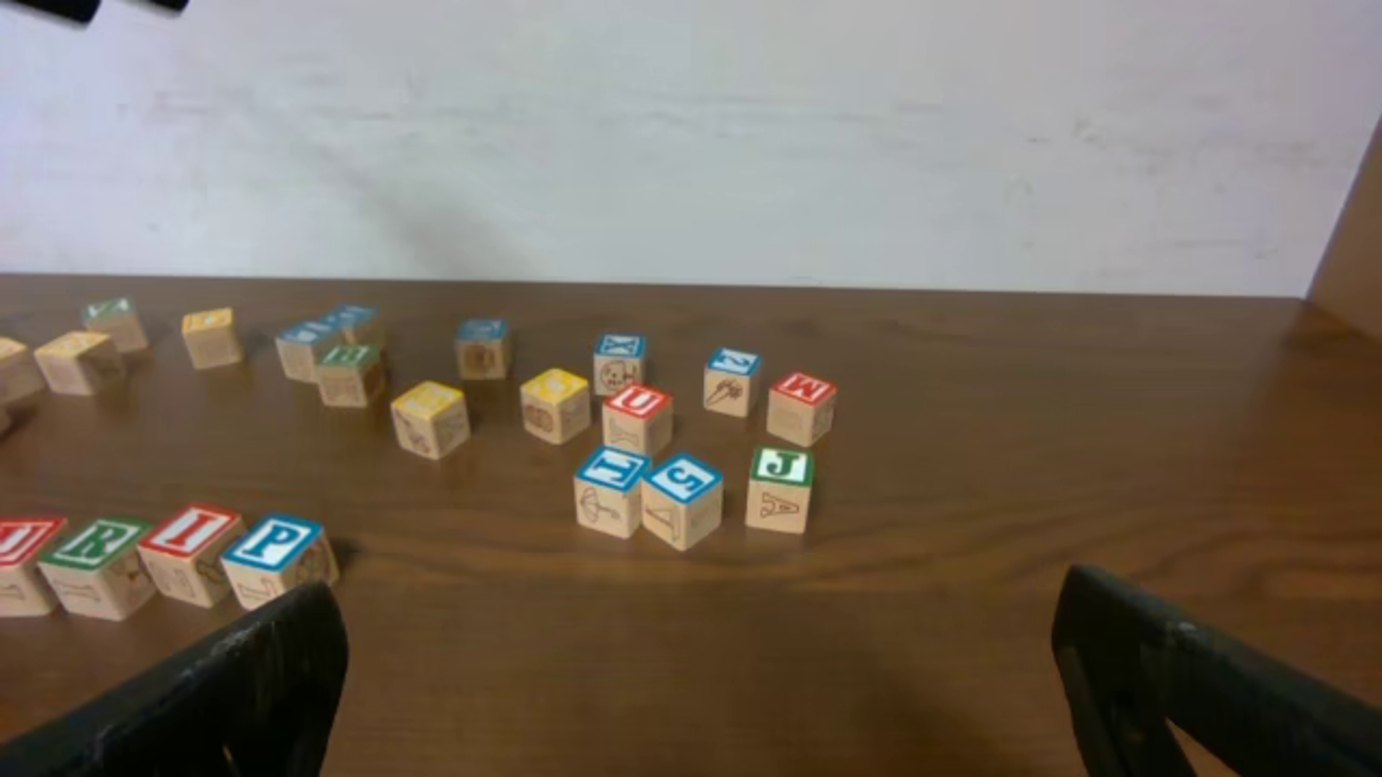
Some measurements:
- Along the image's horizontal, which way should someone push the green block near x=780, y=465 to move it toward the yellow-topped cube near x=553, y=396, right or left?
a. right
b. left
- b
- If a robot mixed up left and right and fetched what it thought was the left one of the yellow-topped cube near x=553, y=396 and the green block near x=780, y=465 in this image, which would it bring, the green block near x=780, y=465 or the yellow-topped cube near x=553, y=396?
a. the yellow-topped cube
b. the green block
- b
